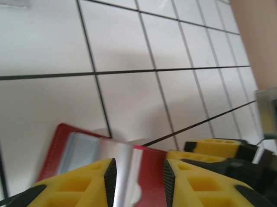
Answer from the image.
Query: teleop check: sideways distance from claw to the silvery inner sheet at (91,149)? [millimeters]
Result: left: 50 millimeters
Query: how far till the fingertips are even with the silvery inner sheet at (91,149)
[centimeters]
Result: 6.9 centimeters
